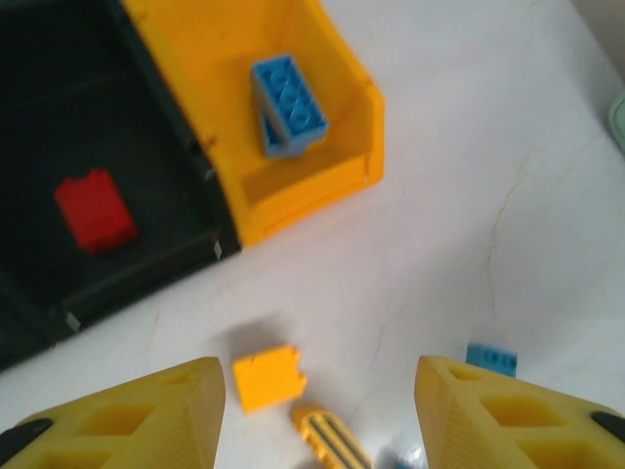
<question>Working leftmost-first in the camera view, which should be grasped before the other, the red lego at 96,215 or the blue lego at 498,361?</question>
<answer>The red lego</answer>
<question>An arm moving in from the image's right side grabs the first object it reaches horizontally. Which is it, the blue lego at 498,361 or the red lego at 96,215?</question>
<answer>The blue lego</answer>
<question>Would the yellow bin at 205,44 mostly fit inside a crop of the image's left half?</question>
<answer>Yes</answer>
